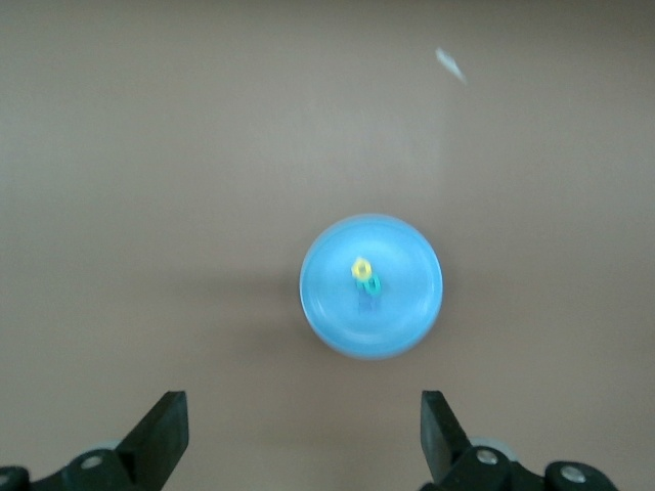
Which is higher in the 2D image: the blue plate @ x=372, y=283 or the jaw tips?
the blue plate @ x=372, y=283
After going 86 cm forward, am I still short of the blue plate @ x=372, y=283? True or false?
false
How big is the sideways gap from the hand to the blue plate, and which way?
right by 6.8 cm
